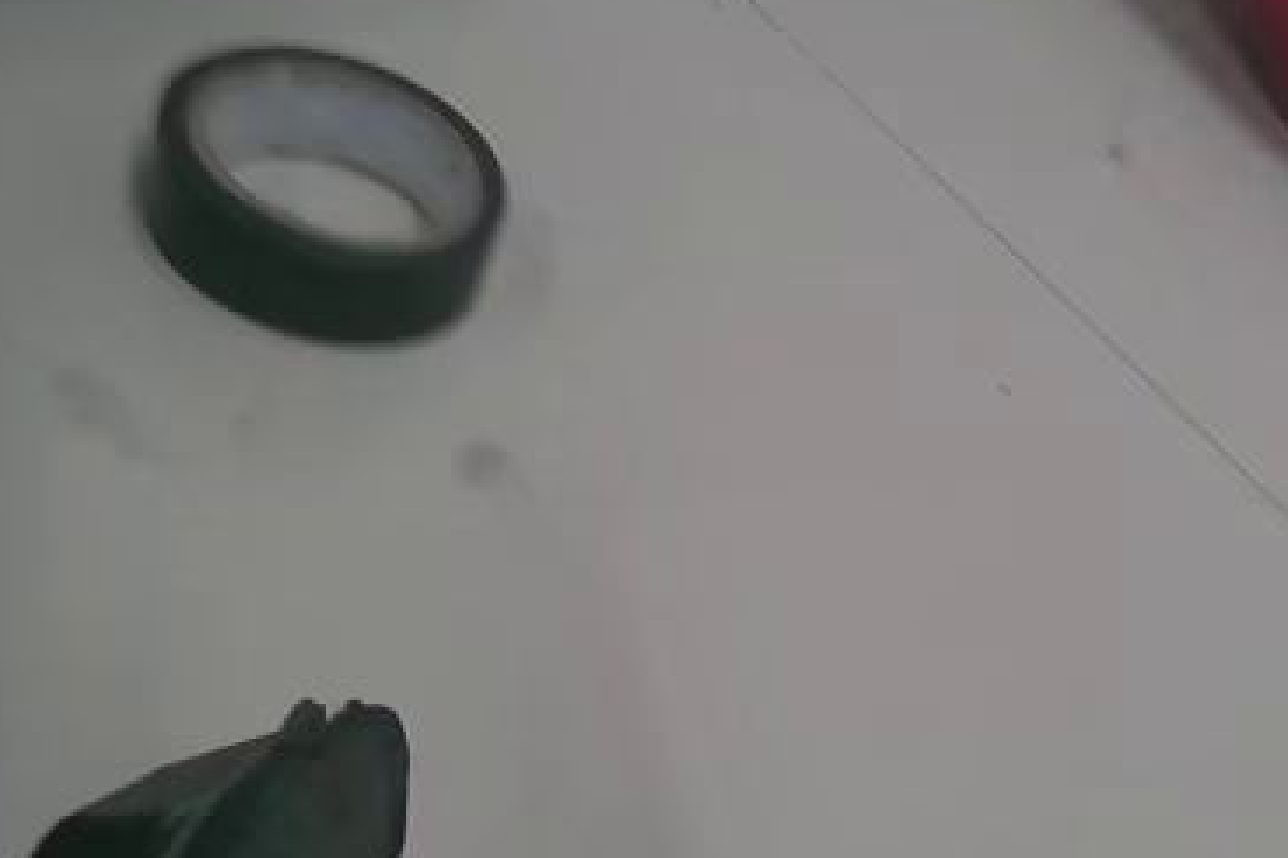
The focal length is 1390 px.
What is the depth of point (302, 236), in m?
0.193
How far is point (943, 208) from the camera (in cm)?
30.1
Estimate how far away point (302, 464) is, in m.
0.187
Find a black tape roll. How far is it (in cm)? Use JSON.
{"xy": [239, 110], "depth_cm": 21.1}
